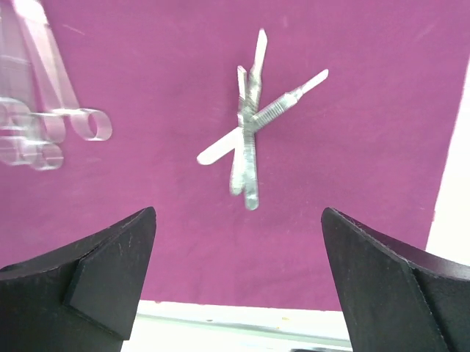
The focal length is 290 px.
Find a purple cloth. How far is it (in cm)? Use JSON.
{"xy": [360, 148], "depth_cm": 24.7}
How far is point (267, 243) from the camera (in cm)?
29.1
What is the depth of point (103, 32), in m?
0.235
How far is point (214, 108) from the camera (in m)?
0.248
